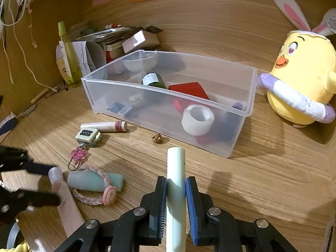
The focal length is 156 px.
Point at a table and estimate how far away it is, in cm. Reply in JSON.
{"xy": [265, 177], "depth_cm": 16.4}
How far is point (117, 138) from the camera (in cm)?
22.3
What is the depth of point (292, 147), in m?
0.193
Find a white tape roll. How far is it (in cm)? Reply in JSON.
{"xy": [197, 120], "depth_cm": 16.7}
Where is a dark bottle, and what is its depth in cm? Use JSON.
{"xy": [153, 81], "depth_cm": 24.6}
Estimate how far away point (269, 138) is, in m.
0.209
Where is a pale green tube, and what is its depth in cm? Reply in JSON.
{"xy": [176, 203], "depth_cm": 11.0}
